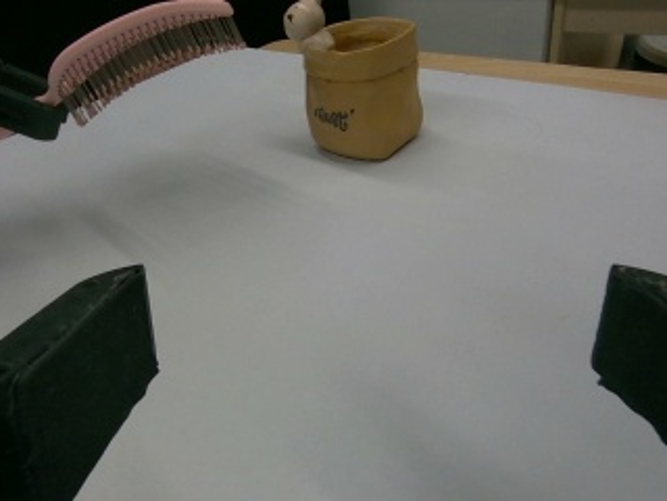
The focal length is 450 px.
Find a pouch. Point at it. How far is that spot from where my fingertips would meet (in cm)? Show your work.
Where the fingertips would meet: pixel (366, 285), depth ≈ 11.2 cm
Pouch: pixel (363, 90), depth ≈ 28.4 cm
Forward = object depth - fingertip depth = 28.4 - 11.2 = 17.2 cm
Right of the fingertips ≈ 1.3 cm
Down from the fingertips ≈ -10.9 cm
Straight-line distance = √(forward² + right² + down²) = √(17.2² + 1.3² + (-10.9)²) = 20.4 cm
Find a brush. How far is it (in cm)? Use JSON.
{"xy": [140, 46], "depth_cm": 26.6}
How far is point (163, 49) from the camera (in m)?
0.27
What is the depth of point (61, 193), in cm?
37.8
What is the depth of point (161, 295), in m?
0.25
